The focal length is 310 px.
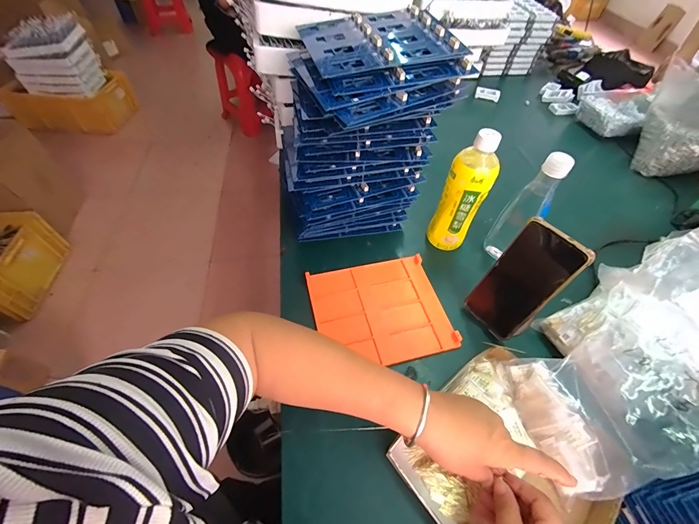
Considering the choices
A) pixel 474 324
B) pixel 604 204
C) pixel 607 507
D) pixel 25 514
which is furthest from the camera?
pixel 604 204

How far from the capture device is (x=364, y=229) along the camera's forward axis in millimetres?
564

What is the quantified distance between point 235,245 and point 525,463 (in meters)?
1.313

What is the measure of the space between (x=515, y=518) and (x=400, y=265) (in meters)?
0.342

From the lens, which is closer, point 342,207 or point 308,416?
point 308,416

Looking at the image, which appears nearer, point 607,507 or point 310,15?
point 607,507

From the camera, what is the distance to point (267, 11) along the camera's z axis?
460mm

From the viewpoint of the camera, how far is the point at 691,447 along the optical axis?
32.7 cm

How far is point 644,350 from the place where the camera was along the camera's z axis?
0.374 metres

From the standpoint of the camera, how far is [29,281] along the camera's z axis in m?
1.305

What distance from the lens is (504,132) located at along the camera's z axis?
2.989 feet

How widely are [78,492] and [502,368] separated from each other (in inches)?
16.74

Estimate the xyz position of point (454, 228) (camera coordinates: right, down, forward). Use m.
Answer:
(0.176, -0.056, 0.513)

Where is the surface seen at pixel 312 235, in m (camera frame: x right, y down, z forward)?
(-0.066, -0.046, 0.542)

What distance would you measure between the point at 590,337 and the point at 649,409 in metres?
0.091

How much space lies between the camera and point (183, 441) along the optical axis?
204mm

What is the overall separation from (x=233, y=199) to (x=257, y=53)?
1543mm

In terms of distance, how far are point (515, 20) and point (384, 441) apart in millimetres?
1128

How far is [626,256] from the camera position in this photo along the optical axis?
0.542 metres

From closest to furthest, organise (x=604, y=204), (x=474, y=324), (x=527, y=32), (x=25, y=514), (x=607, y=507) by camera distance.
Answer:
(x=25, y=514) < (x=607, y=507) < (x=474, y=324) < (x=604, y=204) < (x=527, y=32)

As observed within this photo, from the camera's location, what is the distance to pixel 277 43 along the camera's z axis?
51.5cm

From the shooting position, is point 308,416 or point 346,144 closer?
point 308,416

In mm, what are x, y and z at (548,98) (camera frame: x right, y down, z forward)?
(580, -478, 897)
